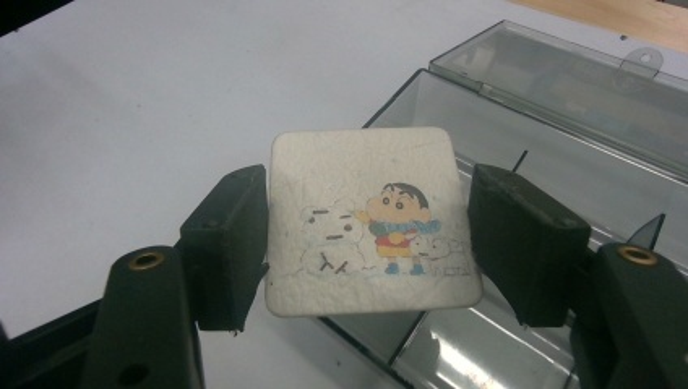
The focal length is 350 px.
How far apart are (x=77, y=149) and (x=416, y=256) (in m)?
0.233

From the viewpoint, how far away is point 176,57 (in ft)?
0.871

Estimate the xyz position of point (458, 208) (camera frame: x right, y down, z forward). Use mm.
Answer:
(30, 4, 92)

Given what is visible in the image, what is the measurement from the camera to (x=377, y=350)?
0.143m

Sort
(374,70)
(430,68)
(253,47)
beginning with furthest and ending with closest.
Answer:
(253,47) → (374,70) → (430,68)

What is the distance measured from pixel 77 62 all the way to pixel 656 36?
43.5cm

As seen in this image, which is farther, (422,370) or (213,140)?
(213,140)

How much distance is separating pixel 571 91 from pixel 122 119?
289mm

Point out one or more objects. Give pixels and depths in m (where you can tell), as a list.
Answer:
- clear box (560, 104)
- cartoon coaster (369, 221): 0.089 m

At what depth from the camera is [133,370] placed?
4.6 cm

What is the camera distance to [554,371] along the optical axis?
13.7 centimetres

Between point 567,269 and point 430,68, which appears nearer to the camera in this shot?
point 567,269

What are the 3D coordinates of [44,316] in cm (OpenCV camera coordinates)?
(-13.9, 5.7, 16.3)

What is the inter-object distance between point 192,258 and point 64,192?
19.0 cm

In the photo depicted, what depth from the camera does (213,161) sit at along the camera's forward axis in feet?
0.677

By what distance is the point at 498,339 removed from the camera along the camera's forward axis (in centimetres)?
14.5

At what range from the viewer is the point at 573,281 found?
0.227ft

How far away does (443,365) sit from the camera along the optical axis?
0.141m
